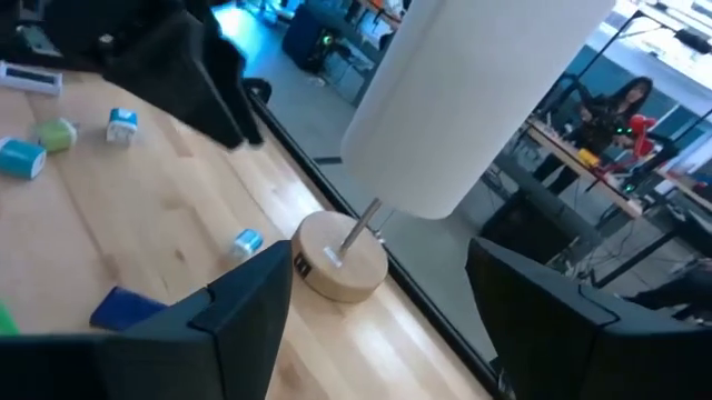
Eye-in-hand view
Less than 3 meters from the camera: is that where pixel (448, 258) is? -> yes
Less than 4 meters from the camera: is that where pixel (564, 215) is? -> yes
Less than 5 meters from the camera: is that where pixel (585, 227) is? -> yes
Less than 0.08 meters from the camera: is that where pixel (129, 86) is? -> no
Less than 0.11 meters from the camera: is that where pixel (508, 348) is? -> yes
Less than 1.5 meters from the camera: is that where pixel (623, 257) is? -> no
